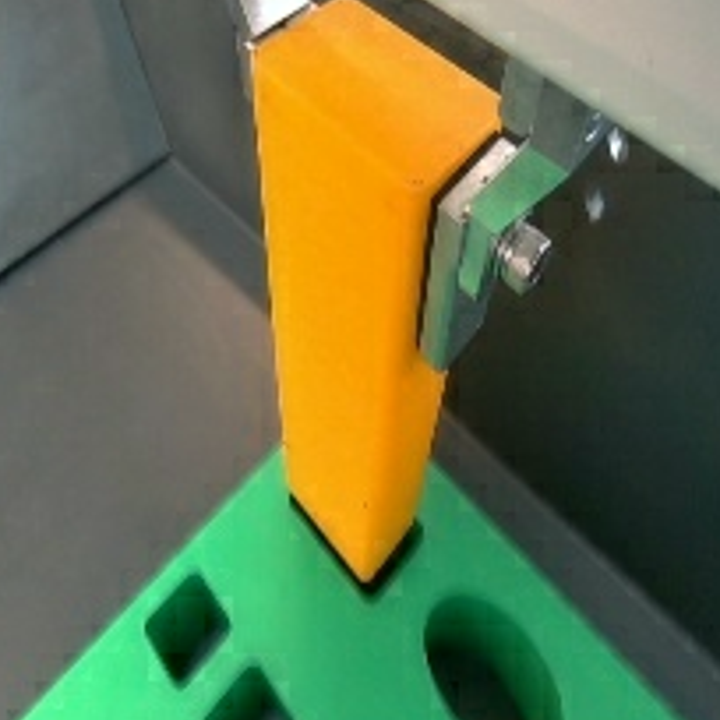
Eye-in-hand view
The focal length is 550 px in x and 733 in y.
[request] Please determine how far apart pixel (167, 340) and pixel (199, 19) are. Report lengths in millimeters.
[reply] 160
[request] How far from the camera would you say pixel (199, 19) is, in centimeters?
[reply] 35.7
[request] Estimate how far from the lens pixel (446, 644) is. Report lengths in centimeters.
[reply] 24.5
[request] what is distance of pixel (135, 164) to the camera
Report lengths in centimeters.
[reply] 42.3
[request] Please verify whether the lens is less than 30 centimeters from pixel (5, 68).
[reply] No.
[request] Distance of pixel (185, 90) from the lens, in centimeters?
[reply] 39.7
